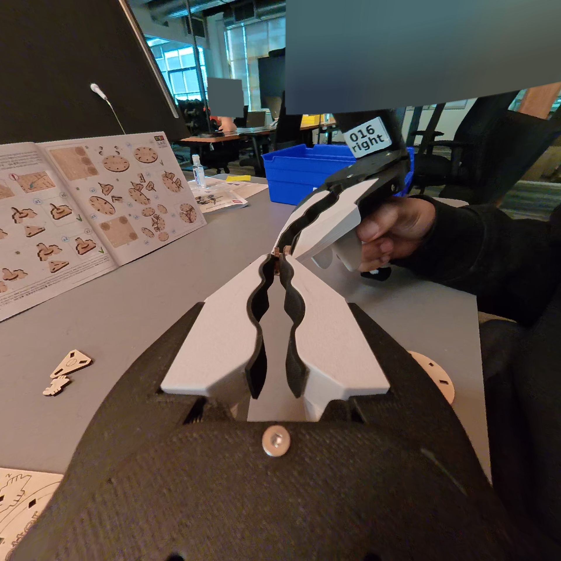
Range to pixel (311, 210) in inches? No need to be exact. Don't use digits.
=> eight inches
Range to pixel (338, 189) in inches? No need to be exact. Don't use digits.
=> nine inches
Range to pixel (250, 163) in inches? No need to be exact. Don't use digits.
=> ninety-six inches
